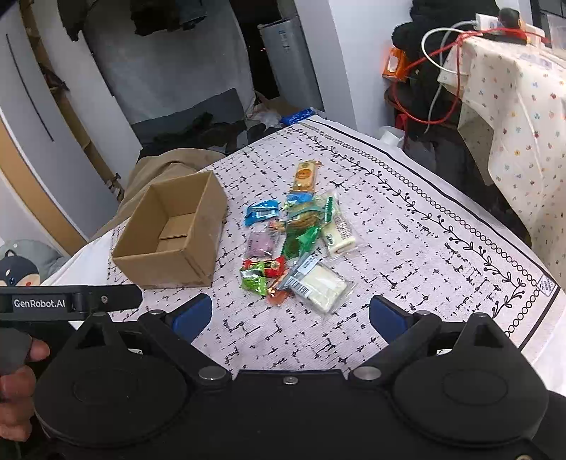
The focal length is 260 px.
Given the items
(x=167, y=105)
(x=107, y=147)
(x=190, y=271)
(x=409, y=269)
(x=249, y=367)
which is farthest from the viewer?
(x=167, y=105)

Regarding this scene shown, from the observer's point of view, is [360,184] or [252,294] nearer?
[252,294]

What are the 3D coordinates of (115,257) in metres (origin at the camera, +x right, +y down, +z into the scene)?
(-0.280, 0.040, 0.351)

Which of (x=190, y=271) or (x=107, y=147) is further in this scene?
(x=107, y=147)

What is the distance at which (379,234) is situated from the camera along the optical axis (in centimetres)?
36.9

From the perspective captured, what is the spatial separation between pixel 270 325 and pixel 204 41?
78.32 inches

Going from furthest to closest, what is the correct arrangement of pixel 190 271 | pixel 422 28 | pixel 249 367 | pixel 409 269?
pixel 422 28 > pixel 190 271 > pixel 409 269 > pixel 249 367

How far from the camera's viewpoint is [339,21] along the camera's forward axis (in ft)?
2.203

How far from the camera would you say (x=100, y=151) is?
1.471m

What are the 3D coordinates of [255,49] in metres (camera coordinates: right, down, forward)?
(-0.280, -1.426, 1.676)

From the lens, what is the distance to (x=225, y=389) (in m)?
0.051

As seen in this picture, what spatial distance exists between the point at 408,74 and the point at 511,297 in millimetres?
894

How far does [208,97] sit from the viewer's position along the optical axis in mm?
1760

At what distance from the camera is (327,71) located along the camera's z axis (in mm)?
901

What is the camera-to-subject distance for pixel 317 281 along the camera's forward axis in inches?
12.26

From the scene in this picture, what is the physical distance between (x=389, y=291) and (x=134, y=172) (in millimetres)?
1168

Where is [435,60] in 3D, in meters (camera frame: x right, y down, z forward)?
(0.403, -0.479, 0.537)

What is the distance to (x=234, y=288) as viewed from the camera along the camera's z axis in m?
0.373

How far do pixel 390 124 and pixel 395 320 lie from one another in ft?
3.658

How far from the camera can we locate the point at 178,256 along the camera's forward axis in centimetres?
32.9

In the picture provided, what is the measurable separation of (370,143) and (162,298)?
488 mm

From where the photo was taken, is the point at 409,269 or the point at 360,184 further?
the point at 360,184

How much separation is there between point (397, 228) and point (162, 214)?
446 mm
